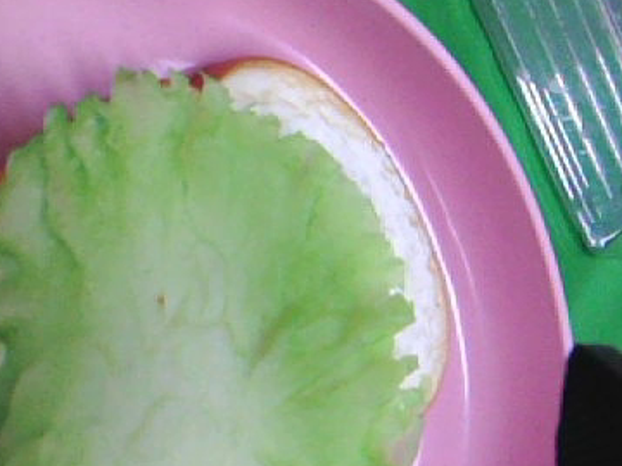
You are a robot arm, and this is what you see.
Depth-wise, of the surface at (194,437) and the surface at (539,413), the nearer is the surface at (194,437).
Compared with the surface at (101,258), the surface at (562,176) is farther from the lens by 4.8 inches.
The range from the camera to the surface at (386,199) is 7.9 inches.
From the lens, the surface at (137,168) is about 6.2 inches away.
In the real scene, the surface at (562,176) and the surface at (539,413) are separated by 3.2 inches, point to point.
